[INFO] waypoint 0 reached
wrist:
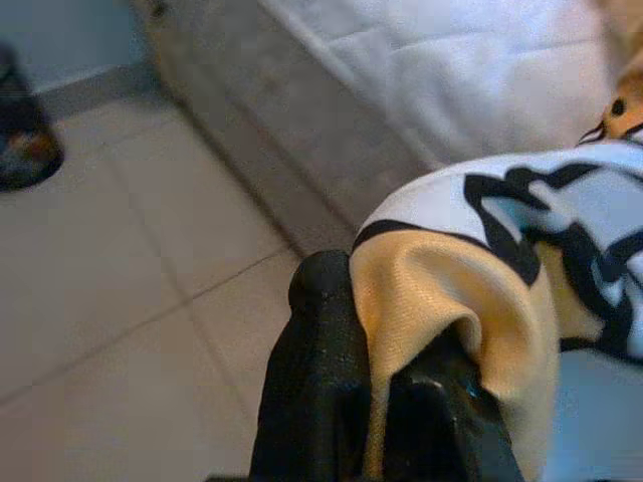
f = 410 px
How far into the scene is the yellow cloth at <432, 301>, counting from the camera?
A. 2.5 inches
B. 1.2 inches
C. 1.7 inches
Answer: A
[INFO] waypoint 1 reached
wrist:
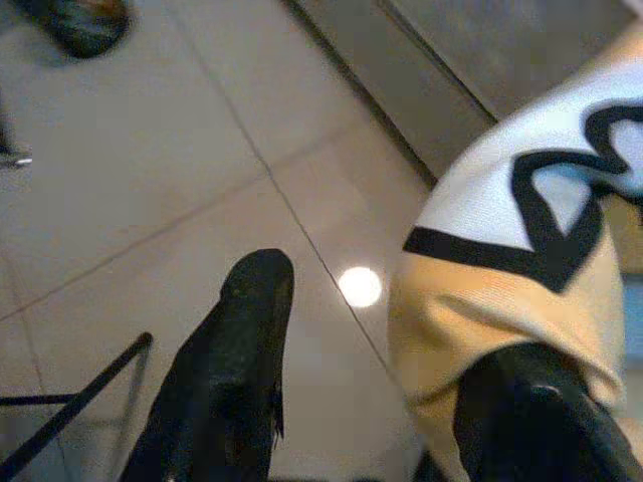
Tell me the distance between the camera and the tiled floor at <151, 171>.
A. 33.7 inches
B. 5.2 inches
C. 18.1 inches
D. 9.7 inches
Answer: A
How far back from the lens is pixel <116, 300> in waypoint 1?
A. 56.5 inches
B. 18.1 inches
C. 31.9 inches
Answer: C
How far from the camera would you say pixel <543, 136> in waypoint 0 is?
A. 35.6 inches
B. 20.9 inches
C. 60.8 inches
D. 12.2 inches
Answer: D
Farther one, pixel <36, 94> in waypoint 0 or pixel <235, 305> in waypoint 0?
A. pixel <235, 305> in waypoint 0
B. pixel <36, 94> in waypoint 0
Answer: B
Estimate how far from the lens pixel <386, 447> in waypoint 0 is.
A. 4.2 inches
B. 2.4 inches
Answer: B
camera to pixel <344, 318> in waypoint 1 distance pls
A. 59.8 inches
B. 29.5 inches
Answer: B
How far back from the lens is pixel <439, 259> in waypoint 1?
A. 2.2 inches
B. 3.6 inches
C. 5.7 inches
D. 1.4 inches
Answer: B
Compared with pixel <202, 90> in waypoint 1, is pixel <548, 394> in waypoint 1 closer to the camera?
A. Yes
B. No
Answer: A
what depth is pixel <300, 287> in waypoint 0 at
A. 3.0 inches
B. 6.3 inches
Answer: A
